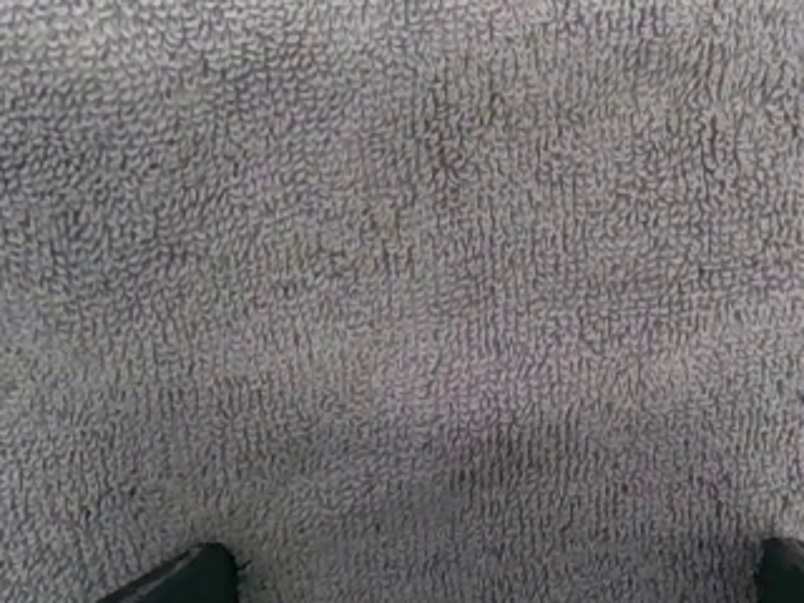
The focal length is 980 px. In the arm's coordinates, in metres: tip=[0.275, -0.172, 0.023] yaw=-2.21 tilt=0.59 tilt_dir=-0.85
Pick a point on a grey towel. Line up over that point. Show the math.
Grey towel: pixel (481, 207)
Where the gripper would land: (496, 557)
Gap right in the image ≈ -0.002 m
Gap up in the image ≈ 0.052 m
Image right, in the arm's axes = (cos(yaw), sin(yaw)) = (cos(-2.21), sin(-2.21)) = (-0.597, -0.803)
Image up, in the arm's axes = (-sin(yaw), cos(yaw)) = (0.803, -0.597)
Move = gap right * image right + gap up * image up = -0.002 * (-0.597, -0.803) + 0.052 * (0.803, -0.597) = (0.043, -0.029) m
Goal = tip + move = (0.275, -0.172) + (0.043, -0.029) = (0.318, -0.201) m
Length of the move = sqrt(0.043^2 + (-0.029)^2) = 0.052 m
Lined up before moving (within 0.02 m)? 0.052 >= 0.02, so no
